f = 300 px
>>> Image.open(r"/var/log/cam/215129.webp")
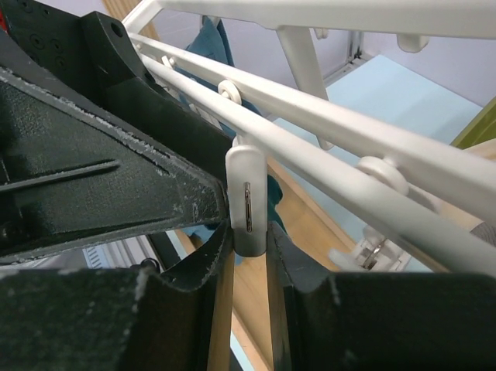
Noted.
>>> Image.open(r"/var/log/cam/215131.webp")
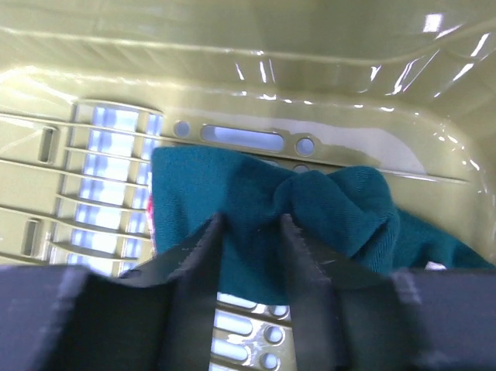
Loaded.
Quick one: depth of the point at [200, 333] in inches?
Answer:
3.8
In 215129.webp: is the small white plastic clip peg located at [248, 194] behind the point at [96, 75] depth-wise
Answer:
No
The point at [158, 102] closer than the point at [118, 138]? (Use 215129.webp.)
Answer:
No
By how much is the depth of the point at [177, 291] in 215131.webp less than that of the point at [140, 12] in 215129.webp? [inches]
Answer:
6.8
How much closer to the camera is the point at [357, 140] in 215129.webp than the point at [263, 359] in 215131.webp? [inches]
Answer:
2.8
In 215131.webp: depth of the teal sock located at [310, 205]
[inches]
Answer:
5.8
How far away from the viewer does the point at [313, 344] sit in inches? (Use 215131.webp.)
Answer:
3.2
